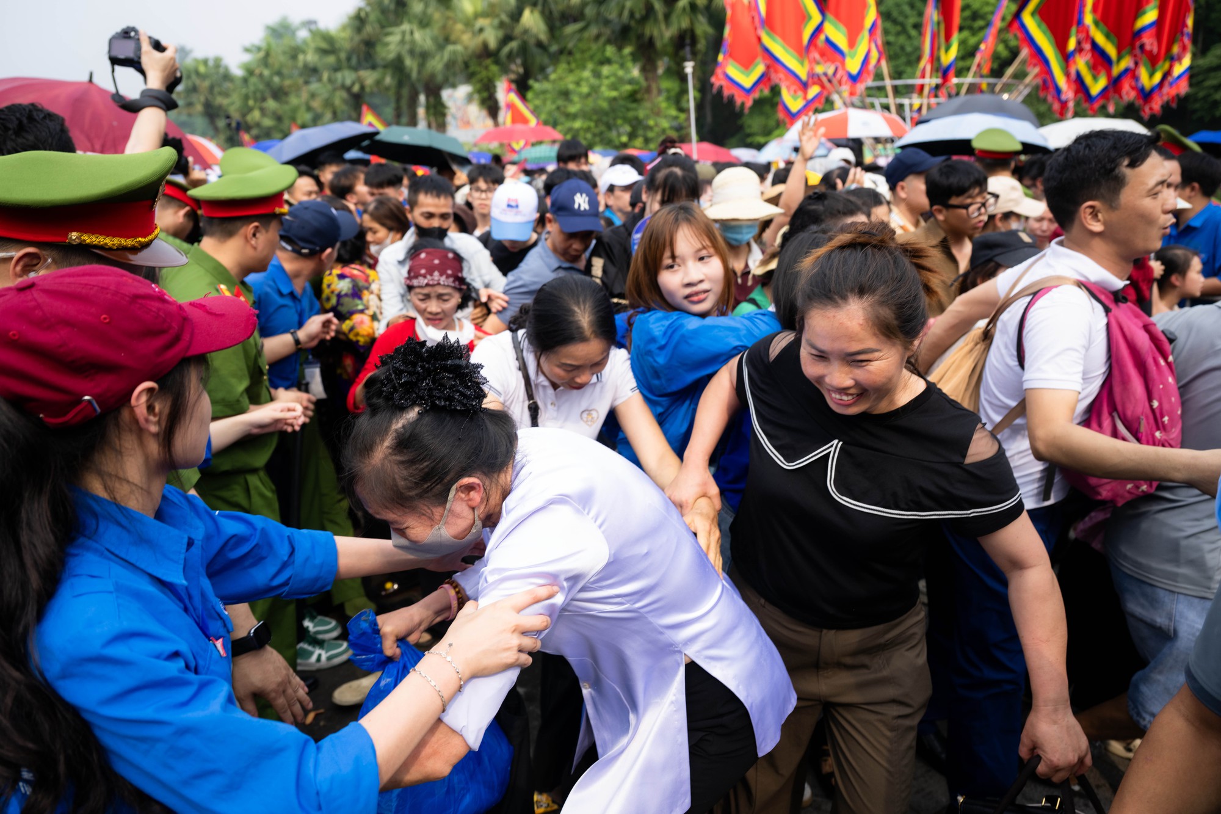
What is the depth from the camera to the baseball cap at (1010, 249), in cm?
233.0
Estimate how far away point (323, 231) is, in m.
2.378
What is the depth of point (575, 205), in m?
2.605
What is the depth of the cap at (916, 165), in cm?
315.0
